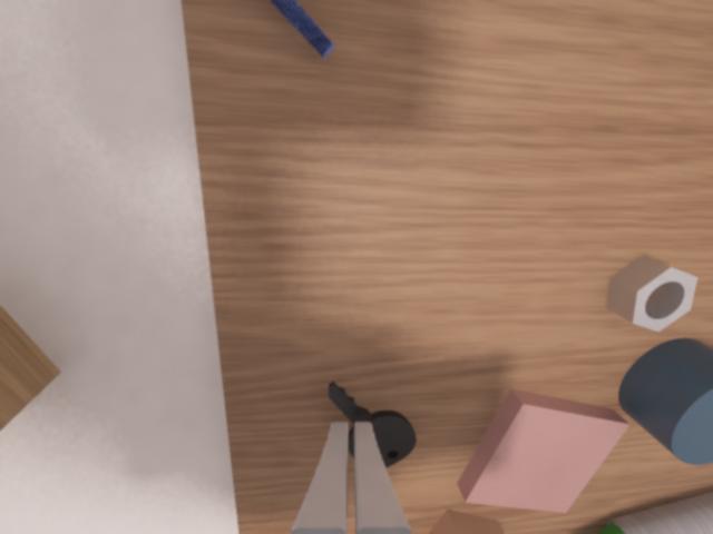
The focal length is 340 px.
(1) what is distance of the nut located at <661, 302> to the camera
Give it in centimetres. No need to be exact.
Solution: approx. 11cm
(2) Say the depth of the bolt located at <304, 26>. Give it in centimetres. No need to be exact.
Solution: approx. 7cm
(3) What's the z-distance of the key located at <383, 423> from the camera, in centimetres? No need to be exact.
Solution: approx. 12cm
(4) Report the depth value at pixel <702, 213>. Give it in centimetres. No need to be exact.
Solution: approx. 11cm
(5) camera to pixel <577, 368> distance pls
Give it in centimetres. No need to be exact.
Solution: approx. 12cm
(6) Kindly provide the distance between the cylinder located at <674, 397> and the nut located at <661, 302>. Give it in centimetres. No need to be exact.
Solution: approx. 3cm
